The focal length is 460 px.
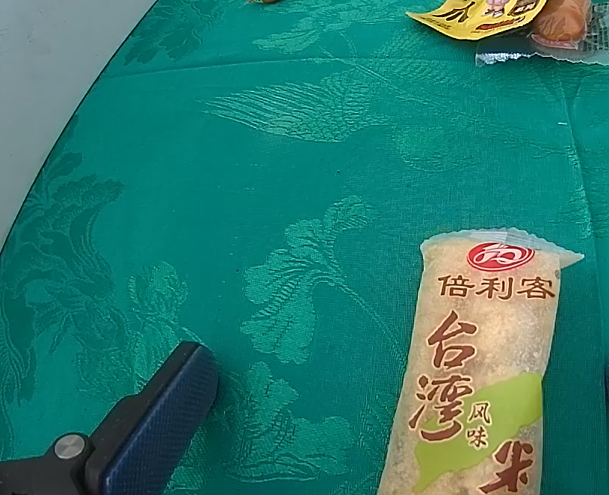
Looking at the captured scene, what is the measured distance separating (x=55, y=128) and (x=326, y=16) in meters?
0.142

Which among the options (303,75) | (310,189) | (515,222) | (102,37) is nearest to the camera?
(515,222)

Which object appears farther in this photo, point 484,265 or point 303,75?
point 303,75

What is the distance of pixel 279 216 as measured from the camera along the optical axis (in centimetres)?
14.4

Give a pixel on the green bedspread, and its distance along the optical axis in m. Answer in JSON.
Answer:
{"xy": [329, 149], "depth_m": 0.155}

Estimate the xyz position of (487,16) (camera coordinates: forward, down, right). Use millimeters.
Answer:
(168, -100, 75)

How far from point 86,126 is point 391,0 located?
161 millimetres

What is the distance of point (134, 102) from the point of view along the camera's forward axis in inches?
7.68

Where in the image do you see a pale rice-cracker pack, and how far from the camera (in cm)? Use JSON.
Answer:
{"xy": [463, 433], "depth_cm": 8.5}

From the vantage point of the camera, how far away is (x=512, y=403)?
0.085 m

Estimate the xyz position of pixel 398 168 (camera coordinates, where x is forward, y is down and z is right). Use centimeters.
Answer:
(14.5, -2.6, 3.0)

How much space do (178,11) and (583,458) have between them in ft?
0.921

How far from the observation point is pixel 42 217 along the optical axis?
0.167 metres

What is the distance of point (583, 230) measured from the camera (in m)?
0.119

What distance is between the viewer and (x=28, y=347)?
0.136 meters

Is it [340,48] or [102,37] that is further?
[102,37]

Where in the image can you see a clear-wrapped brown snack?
(564, 15)

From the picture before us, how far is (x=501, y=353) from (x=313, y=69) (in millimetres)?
140

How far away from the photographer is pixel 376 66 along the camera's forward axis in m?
0.177

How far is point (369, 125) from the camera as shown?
0.158 metres
